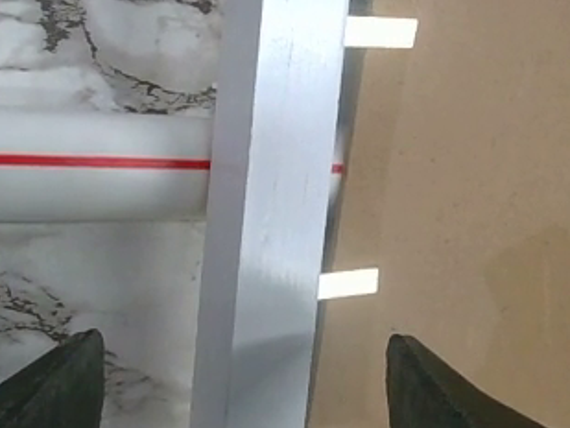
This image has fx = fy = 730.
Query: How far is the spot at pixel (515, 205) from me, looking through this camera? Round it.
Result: 9 inches
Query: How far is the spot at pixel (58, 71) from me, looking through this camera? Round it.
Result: 7 inches
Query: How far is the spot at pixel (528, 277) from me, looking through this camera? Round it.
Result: 9 inches
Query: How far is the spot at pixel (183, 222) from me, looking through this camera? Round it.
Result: 8 inches
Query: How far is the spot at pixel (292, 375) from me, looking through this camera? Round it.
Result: 6 inches
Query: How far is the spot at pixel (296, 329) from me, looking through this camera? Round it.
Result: 6 inches
